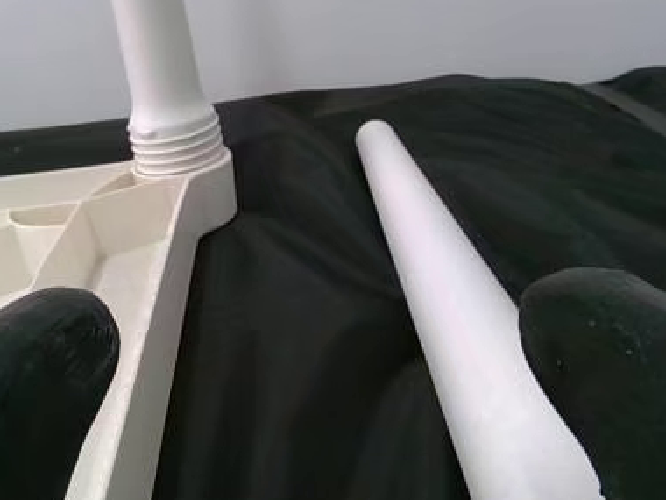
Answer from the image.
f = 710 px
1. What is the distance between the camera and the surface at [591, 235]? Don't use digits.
Twelve inches
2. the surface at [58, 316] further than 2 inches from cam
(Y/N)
Y
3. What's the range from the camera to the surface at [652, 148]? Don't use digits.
Sixteen inches
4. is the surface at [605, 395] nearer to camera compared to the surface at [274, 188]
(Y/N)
Y
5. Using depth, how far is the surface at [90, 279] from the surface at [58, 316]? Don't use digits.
Ten inches
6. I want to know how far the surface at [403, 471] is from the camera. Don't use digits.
Eight inches
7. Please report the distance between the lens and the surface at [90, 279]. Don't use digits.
Thirteen inches
